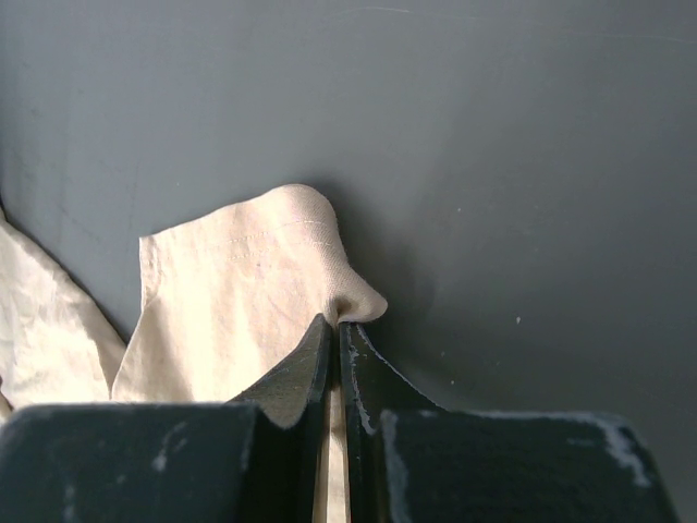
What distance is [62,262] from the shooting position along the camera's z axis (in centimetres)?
32.9

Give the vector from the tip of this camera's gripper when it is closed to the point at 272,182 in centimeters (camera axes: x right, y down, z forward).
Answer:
(-2.6, -5.3, 1.9)

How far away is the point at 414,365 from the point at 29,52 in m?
0.39

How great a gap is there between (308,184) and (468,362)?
0.08 metres

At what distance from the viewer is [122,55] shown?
9.38 inches

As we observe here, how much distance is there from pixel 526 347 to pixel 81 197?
11.90 inches

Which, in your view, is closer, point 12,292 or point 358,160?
point 358,160

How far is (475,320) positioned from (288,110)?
0.10 m

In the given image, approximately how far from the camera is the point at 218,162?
189 millimetres

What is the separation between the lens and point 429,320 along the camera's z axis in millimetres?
129

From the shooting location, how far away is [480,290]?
0.387ft

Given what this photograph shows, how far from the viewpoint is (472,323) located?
12.0 centimetres

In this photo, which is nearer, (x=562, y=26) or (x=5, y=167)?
(x=562, y=26)

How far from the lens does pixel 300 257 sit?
0.15m

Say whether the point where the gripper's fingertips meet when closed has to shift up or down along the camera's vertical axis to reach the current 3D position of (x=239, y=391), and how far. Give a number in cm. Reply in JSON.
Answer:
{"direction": "down", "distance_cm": 3.6}

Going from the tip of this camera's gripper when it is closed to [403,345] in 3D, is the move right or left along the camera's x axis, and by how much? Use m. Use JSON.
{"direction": "right", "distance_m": 0.021}

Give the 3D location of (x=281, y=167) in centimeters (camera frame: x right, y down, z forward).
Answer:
(-2.6, -3.8, 16.4)

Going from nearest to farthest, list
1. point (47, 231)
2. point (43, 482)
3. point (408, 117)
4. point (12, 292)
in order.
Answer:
point (43, 482) < point (408, 117) < point (47, 231) < point (12, 292)

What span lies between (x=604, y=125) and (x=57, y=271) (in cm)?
36.7

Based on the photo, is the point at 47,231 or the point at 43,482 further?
the point at 47,231

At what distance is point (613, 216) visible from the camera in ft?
0.32

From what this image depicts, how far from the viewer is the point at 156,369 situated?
0.23 m

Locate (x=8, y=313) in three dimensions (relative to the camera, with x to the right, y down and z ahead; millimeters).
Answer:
(-348, 49, 431)

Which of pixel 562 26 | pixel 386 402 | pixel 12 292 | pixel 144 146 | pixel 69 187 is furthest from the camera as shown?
pixel 12 292

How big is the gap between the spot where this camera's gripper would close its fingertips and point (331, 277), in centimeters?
1.9

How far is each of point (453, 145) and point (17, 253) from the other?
41.3 cm

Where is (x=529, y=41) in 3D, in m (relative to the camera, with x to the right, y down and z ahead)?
(0.045, -0.055, 0.105)
